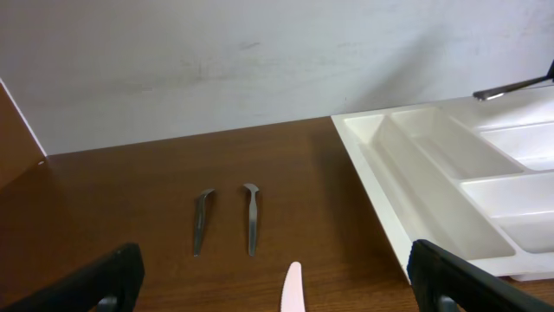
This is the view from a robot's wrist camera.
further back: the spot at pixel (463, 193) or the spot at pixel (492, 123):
the spot at pixel (492, 123)
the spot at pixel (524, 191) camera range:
301 mm
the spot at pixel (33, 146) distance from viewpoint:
632 mm
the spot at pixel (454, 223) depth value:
300 mm
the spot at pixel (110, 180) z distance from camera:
508 mm
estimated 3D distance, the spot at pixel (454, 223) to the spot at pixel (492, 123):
282 mm
